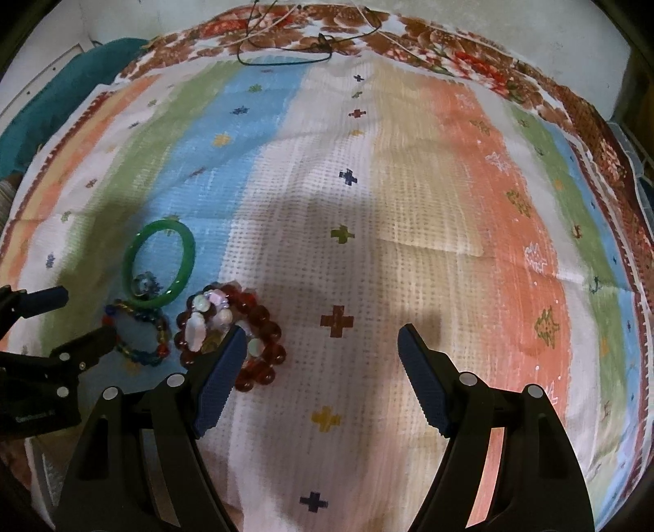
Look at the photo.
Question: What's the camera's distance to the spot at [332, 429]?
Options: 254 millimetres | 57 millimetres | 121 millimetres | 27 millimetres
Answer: 121 millimetres

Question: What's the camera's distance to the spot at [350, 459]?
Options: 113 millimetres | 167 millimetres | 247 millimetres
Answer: 113 millimetres

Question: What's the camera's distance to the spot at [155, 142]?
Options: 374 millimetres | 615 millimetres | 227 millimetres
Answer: 227 millimetres

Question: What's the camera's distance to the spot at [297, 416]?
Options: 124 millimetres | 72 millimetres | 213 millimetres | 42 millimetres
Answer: 124 millimetres

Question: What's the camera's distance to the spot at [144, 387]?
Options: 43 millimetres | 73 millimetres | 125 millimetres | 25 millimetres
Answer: 125 millimetres

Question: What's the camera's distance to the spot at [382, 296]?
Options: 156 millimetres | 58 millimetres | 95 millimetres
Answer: 156 millimetres

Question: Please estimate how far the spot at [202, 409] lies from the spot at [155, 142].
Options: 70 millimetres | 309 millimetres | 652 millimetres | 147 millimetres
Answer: 309 millimetres

